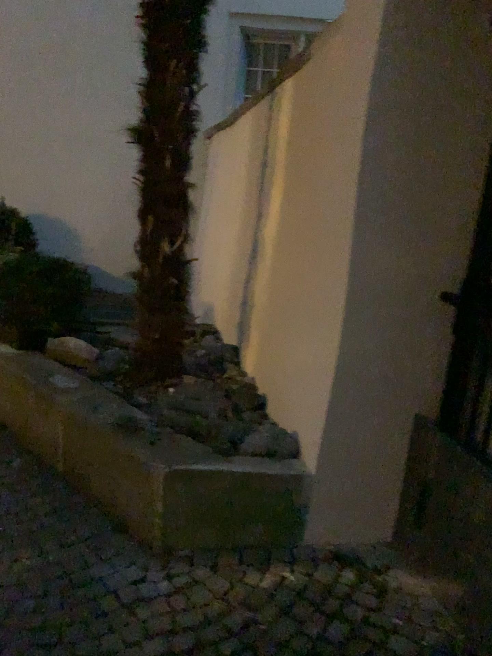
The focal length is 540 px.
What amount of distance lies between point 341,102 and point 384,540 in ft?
5.79

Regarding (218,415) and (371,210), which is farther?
(218,415)

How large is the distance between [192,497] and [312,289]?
1028 millimetres

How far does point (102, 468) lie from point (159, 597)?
2.47 feet

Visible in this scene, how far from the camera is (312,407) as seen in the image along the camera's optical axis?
2.35 metres

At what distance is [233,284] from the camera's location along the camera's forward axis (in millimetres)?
4504

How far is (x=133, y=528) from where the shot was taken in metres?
2.30

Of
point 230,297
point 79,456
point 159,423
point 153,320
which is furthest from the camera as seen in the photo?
point 230,297

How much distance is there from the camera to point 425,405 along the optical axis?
83.0 inches

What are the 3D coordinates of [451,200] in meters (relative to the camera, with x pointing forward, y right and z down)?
(1.92, 0.73, -0.43)

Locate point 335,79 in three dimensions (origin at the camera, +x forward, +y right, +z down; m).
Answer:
(2.20, 0.37, -0.98)

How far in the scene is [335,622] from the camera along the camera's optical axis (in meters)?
1.80

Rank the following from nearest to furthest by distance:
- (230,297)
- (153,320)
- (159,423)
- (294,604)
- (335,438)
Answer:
(294,604)
(335,438)
(159,423)
(153,320)
(230,297)

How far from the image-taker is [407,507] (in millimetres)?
2180

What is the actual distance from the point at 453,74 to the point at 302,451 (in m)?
1.54

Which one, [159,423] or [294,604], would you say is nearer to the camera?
[294,604]

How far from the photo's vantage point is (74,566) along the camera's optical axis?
207 cm

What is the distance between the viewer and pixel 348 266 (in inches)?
79.1

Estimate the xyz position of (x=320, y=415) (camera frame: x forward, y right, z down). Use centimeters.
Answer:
(223, 31, 39)

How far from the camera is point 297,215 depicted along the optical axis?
2.80 metres

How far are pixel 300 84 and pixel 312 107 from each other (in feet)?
1.22

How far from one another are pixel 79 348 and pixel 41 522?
1.23 meters

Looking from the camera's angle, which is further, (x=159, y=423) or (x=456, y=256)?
(x=159, y=423)
